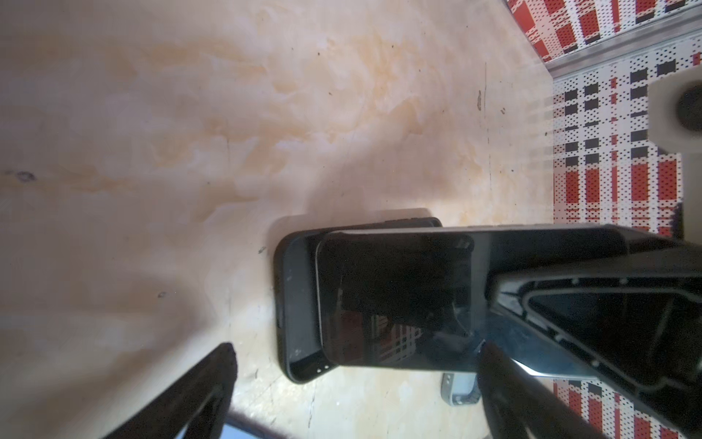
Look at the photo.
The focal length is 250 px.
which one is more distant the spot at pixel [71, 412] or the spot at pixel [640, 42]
the spot at pixel [640, 42]
